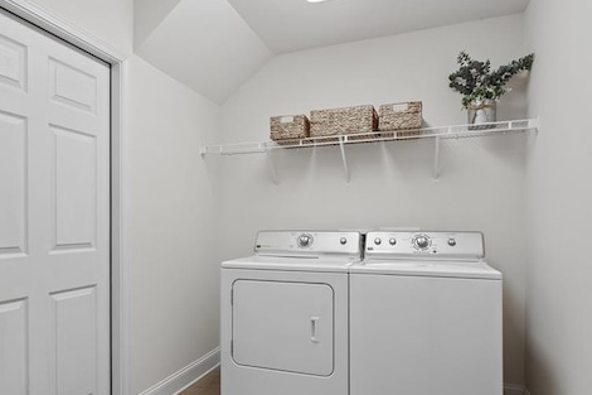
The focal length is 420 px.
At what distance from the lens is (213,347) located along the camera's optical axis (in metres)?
2.94

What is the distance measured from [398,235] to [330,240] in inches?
15.2

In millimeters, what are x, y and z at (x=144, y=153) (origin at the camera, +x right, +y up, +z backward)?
(-847, 244, -2268)

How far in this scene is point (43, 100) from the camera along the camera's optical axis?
5.65ft

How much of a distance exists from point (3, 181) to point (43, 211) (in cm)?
21

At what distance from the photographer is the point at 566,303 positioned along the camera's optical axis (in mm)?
1802

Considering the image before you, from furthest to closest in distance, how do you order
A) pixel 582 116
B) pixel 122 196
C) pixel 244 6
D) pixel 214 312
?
1. pixel 214 312
2. pixel 244 6
3. pixel 122 196
4. pixel 582 116

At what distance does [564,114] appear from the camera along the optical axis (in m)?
1.88

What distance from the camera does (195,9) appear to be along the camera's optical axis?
2.27 meters

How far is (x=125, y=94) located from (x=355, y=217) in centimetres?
160

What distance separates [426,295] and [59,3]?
2.06 m

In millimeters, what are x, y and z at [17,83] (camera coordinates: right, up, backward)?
(-1121, 455, -1607)

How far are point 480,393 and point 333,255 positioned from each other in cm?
99

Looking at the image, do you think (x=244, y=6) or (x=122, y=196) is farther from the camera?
(x=244, y=6)

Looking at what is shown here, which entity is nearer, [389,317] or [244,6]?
[389,317]

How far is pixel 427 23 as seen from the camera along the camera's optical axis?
270 cm

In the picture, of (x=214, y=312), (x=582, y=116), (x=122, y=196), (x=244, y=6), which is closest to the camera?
(x=582, y=116)

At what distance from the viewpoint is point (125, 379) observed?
6.64 ft

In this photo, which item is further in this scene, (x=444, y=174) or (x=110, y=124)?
(x=444, y=174)

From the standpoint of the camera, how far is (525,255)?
8.16ft

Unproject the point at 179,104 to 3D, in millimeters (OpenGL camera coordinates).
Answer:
(-746, 590, -2633)

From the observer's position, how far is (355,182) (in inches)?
111

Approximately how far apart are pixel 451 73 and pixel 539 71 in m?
0.52
